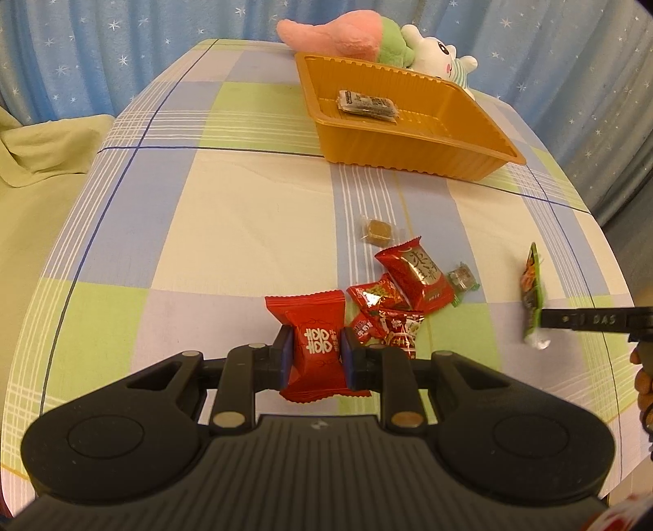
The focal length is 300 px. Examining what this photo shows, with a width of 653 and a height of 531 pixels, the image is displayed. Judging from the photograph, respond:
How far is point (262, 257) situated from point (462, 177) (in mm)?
275

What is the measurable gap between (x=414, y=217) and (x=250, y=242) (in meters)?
0.167

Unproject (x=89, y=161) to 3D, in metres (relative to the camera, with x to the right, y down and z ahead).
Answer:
(-0.664, -0.283, 0.662)

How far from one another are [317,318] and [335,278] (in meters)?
0.097

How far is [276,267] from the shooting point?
242 millimetres

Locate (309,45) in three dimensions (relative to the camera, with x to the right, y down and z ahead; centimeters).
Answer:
(-1.7, -37.8, 44.3)

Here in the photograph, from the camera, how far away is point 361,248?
268 millimetres

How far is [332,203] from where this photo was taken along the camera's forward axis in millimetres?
292

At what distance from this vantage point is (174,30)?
534 mm

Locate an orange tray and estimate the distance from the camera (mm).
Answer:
(408,143), 283 mm

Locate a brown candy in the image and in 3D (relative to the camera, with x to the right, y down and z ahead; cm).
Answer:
(377,230), at (5.2, -2.6, 26.9)

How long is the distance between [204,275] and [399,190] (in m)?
0.220

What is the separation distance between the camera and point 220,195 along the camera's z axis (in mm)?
273

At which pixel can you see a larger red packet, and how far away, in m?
(416, 273), 0.226 m

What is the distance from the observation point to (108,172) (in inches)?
10.44

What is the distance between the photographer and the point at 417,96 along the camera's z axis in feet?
1.361

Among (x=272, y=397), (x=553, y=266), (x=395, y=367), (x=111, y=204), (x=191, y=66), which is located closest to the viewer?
(x=395, y=367)

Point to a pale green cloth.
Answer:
[36, 172]

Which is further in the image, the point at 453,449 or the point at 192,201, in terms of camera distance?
the point at 192,201

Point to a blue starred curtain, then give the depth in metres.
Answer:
(122,49), 0.526 metres

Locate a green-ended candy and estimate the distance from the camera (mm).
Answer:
(463,280), 249 mm

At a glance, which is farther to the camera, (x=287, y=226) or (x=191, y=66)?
(x=191, y=66)

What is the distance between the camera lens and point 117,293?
201mm
